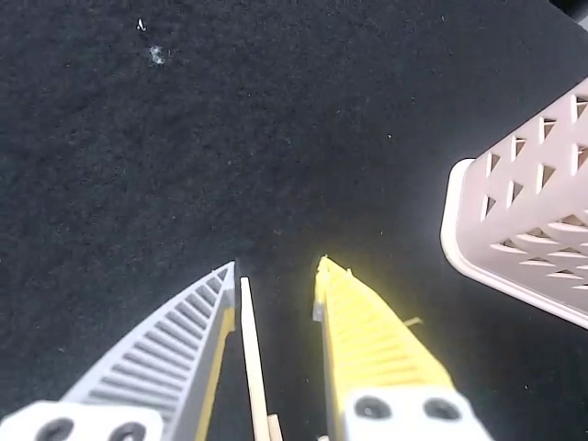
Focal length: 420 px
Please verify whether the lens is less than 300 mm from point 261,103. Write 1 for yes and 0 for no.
1
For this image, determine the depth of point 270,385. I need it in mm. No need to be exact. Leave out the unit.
171
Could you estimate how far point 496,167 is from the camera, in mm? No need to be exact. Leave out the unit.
210
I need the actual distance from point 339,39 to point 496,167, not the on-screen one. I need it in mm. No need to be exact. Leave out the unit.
123
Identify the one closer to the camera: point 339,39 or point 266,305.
point 266,305
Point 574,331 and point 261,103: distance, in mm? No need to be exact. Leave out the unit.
207
